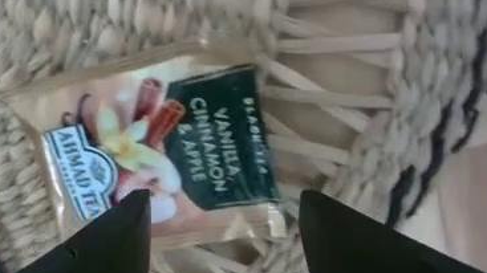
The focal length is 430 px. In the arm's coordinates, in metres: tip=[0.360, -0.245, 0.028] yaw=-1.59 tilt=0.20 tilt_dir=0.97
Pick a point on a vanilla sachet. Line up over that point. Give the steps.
Vanilla sachet: pixel (157, 154)
Spot straight below the gripper: (232, 169)
Gap right in the picture ≈ -0.023 m
Gap up in the picture ≈ 0.004 m
Picture right, in the arm's axes = (cos(yaw), sin(yaw)) = (cos(-1.59), sin(-1.59)) = (-0.019, -1.000)
Picture up, in the arm's axes = (-sin(yaw), cos(yaw)) = (1.000, -0.019)
Move = gap right × picture right + gap up × picture up = -0.023 × (-0.019, -1.000) + 0.004 × (1.000, -0.019) = (0.004, 0.023) m
New position = tip + move = (0.360, -0.245) + (0.004, 0.023) = (0.364, -0.222) m
Length of the move = √(0.004² + 0.023²) = 0.023 m
Already lined up (within 0.02 m)? 0.023 ≥ 0.02, so no
